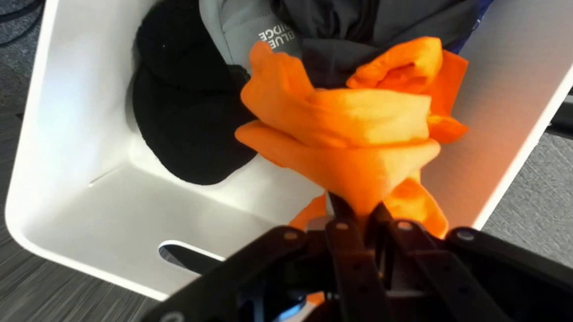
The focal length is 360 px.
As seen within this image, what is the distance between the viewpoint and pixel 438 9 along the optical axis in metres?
0.247

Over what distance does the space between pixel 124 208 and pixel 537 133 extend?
0.319m

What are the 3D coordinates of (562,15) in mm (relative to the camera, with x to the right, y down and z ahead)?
(177, -94, 235)

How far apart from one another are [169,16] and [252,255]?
0.873 feet

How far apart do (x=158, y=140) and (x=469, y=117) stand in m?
0.267

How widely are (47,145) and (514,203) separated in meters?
1.263

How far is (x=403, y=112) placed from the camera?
15.2cm

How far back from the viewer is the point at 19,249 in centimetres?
60.7

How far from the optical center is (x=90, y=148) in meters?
0.310

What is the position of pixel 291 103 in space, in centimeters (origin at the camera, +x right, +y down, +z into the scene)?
(0.2, -2.4, 15.3)

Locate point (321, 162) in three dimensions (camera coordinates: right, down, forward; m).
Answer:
(0.014, 0.001, 0.151)

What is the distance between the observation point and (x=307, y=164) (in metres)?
0.155

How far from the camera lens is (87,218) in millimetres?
295

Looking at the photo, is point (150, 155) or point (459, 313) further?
point (150, 155)

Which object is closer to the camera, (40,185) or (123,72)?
(40,185)

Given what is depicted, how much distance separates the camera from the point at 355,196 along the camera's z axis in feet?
0.478

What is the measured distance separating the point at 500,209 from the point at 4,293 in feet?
4.119

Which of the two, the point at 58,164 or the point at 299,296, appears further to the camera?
the point at 58,164

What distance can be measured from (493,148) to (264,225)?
0.236m

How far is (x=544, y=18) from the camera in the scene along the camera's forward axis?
25.1 centimetres

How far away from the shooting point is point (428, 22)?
0.810 feet

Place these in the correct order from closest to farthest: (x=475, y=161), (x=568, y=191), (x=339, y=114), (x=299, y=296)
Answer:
(x=299, y=296) < (x=339, y=114) < (x=475, y=161) < (x=568, y=191)

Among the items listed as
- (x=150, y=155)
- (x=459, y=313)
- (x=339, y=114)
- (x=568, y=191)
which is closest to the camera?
(x=459, y=313)
